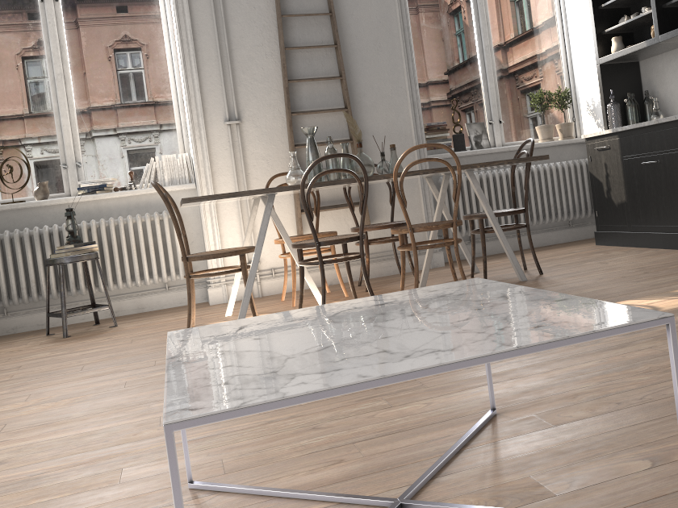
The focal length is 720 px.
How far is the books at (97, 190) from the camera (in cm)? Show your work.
Edges: (77, 191), (112, 188)
Real span ≈ 26.9 cm
Span in pixels = √((112 - 77)² + (191 - 188)²) = 35 px
Distance from the camera = focal length · real span / span in pixels = 720 · 26.9 / 35 = 553.4 cm
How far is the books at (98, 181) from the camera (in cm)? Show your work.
Edges: (78, 182), (118, 180)
Real span ≈ 30.6 cm
Span in pixels = √((118 - 78)² + (182 - 180)²) = 40 px
Distance from the camera = focal length · real span / span in pixels = 720 · 30.6 / 40 = 550.8 cm
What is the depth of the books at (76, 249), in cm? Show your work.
Edges: (55, 250), (98, 247)
Real span ≈ 29.8 cm
Span in pixels = √((98 - 55)² + (250 - 247)²) = 43 px
Distance from the camera = focal length · real span / span in pixels = 720 · 29.8 / 43 = 499.0 cm
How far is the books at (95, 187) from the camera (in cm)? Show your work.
Edges: (78, 189), (111, 186)
Real span ≈ 25.7 cm
Span in pixels = √((111 - 78)² + (189 - 186)²) = 33 px
Distance from the camera = focal length · real span / span in pixels = 720 · 25.7 / 33 = 560.7 cm
